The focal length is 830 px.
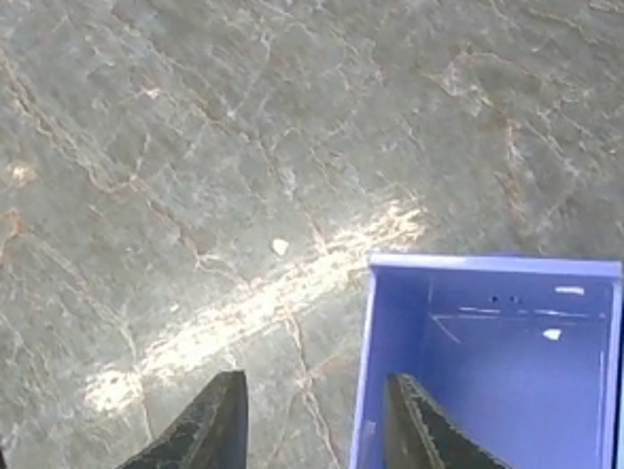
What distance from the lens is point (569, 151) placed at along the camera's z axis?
0.320m

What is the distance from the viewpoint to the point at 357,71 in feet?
1.167

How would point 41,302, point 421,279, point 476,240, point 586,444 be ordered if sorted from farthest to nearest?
1. point 41,302
2. point 476,240
3. point 586,444
4. point 421,279

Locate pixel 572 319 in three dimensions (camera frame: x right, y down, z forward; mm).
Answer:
(93, 30, 293)

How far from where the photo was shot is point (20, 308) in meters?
0.373

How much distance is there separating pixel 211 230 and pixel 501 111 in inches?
5.10

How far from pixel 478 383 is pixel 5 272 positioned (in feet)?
0.719

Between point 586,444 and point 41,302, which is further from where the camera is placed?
point 41,302

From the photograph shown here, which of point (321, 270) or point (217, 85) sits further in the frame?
point (217, 85)

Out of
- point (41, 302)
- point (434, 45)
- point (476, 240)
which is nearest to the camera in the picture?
point (476, 240)

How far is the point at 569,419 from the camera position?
28.8 centimetres

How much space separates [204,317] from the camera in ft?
1.135

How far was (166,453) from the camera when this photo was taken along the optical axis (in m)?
0.106

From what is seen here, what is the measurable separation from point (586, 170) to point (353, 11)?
0.122 m

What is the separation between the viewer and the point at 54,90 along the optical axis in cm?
39.9

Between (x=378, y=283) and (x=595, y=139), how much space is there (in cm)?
12.0

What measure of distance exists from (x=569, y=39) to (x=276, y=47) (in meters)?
0.123

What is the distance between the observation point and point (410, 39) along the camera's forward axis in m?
0.353

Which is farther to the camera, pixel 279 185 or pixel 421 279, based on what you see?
pixel 279 185

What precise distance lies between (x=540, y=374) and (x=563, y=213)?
6.3 centimetres

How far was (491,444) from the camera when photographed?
29.4 cm

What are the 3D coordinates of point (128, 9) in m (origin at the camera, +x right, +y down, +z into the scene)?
(-0.086, -0.105, 0.399)

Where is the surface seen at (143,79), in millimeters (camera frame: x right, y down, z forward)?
(-77, -70, 386)
